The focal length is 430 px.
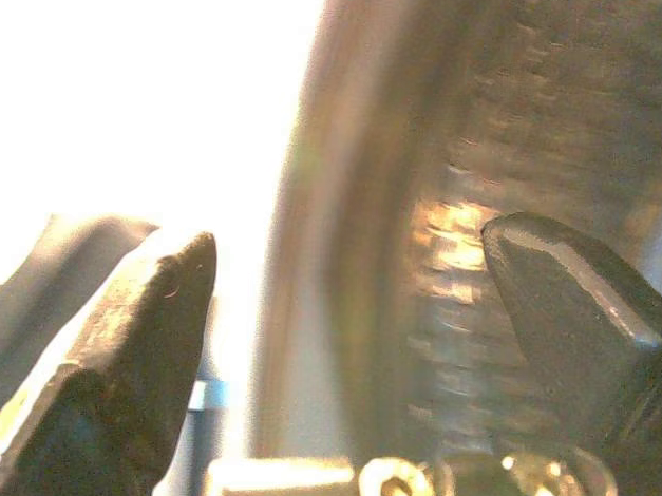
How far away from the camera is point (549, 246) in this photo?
0.074 metres

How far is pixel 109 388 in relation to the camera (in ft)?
0.184

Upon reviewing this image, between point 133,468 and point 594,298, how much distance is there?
7.3cm

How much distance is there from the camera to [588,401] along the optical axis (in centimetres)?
6.6

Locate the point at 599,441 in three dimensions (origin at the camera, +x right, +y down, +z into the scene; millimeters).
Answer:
(40, 29, 64)

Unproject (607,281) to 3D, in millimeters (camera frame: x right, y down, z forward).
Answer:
(41, 5, 64)

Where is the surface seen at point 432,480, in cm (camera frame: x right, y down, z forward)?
(1.5, 3.5, 6.4)

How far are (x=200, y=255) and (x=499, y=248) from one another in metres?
0.061

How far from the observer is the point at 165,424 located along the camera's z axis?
69mm

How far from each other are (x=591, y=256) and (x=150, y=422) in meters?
0.074

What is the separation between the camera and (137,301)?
0.063 meters

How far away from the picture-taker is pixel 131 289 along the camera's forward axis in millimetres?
65

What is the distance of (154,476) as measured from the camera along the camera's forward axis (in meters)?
0.068

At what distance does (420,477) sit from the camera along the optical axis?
2.59 inches

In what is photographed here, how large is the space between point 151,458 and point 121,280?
2.8cm

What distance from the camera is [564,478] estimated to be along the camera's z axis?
0.059 m

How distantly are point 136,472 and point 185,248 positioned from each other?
0.116 ft
